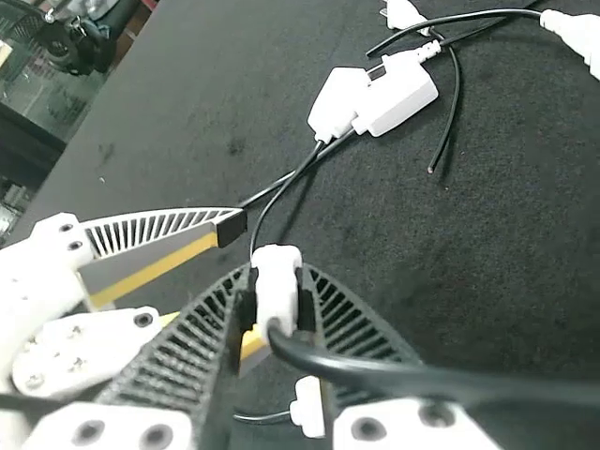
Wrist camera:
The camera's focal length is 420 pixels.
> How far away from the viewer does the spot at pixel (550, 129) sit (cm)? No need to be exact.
22 centimeters.
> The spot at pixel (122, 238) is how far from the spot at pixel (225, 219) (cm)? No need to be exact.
4 centimeters.
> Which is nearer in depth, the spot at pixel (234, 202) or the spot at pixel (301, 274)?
The spot at pixel (301, 274).
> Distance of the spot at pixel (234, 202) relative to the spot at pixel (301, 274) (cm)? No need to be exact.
22 centimeters.
